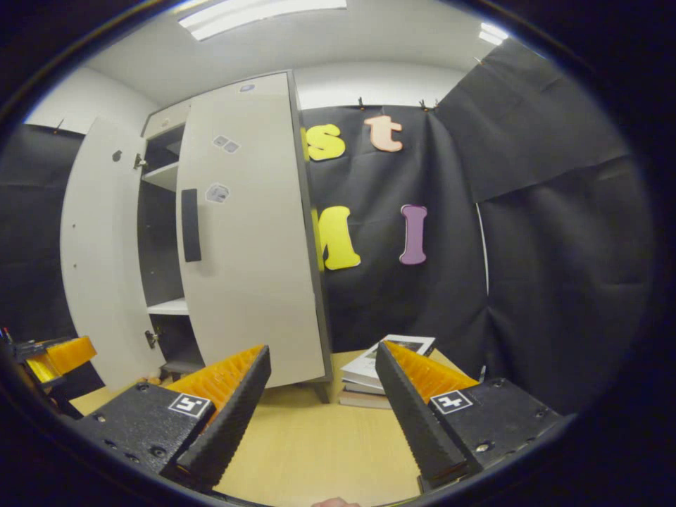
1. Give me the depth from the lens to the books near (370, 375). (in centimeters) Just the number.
55.2
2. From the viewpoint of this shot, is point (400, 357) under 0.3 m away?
Yes
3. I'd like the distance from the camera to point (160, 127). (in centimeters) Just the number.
42.7
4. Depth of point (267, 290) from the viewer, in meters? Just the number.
0.441
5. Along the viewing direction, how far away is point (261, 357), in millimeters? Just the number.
123
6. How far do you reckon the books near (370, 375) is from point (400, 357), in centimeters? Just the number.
54.1
